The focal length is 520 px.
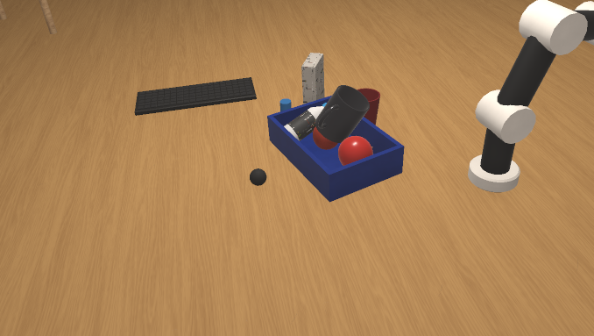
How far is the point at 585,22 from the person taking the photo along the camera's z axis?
96.1 centimetres

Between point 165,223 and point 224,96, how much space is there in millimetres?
540

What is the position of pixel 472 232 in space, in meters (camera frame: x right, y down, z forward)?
(0.353, 0.128, 1.051)

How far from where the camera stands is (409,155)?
1277mm

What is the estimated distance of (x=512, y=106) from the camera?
3.423 feet

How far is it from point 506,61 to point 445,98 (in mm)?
335

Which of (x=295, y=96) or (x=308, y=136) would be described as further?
(x=295, y=96)

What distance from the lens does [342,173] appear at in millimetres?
1124

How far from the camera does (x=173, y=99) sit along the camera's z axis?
154.7 centimetres

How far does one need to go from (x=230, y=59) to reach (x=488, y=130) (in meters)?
0.99

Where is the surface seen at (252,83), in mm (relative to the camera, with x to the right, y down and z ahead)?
(-138, -262, 1613)

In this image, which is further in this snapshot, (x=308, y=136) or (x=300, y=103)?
(x=300, y=103)

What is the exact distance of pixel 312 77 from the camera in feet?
4.40

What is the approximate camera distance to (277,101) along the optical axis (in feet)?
5.05

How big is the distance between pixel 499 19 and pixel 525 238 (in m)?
1.22

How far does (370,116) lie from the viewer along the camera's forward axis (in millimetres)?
1325
